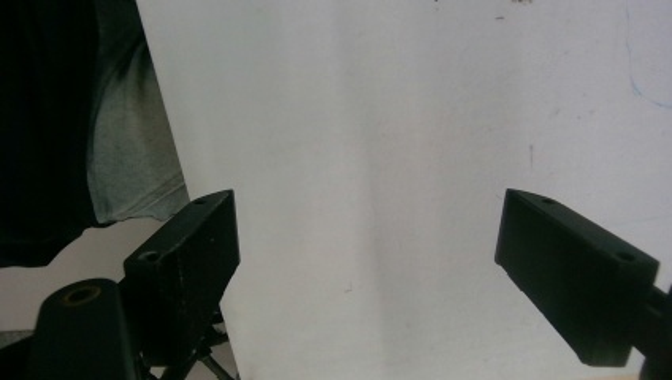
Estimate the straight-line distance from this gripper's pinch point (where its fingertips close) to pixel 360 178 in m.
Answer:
0.125

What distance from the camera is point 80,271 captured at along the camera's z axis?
0.989 meters

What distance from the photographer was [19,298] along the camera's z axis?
3.344 feet

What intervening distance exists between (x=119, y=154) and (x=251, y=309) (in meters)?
0.187

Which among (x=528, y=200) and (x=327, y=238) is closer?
(x=528, y=200)

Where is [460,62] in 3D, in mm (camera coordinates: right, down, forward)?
(79, -81, 218)

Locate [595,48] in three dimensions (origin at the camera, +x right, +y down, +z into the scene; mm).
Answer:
(162, -88, 213)

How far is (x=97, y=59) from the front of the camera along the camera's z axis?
31.3 cm

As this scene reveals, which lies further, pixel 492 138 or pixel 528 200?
pixel 492 138

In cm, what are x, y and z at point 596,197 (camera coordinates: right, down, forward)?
(17.7, 0.5, 23.2)

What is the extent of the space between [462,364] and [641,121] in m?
0.209

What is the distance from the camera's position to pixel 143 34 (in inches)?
13.64

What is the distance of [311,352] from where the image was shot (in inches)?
10.44

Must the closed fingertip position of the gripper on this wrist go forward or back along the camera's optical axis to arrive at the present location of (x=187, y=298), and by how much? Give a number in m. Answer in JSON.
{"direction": "back", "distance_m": 0.039}

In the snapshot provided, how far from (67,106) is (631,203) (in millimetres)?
442

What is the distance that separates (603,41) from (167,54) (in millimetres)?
277

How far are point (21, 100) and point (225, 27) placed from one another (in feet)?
0.625

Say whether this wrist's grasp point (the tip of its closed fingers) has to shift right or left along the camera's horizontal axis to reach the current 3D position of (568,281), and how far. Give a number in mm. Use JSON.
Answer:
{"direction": "right", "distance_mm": 42}

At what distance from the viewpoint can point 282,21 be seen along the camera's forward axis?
0.714 ft

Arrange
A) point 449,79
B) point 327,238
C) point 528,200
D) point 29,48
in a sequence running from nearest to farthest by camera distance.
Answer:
point 528,200, point 449,79, point 327,238, point 29,48

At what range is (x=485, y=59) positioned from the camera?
217 millimetres

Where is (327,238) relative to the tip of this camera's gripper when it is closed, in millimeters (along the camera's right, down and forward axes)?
(-15, 28, 133)

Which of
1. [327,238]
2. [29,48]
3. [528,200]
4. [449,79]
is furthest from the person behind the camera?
[29,48]

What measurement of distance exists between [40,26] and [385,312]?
0.353m

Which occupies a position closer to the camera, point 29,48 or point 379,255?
point 379,255

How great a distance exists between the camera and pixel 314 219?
24.3 centimetres

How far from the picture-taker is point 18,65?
0.269 meters
